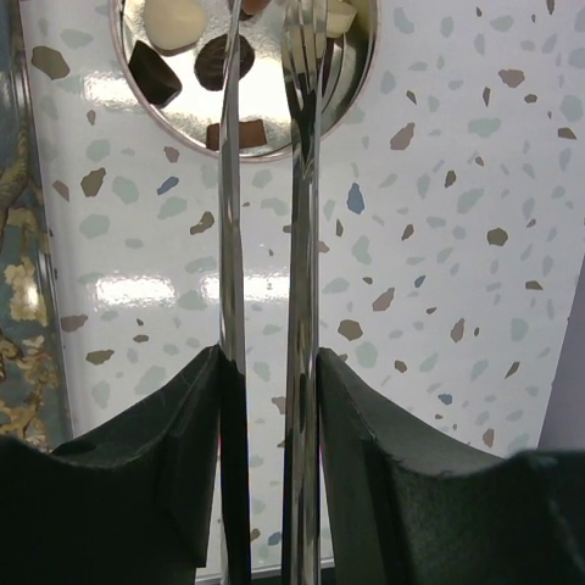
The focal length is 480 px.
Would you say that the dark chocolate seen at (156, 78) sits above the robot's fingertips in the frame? Yep.
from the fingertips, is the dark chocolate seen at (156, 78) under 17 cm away Nope.
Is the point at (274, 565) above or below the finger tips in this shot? Below.
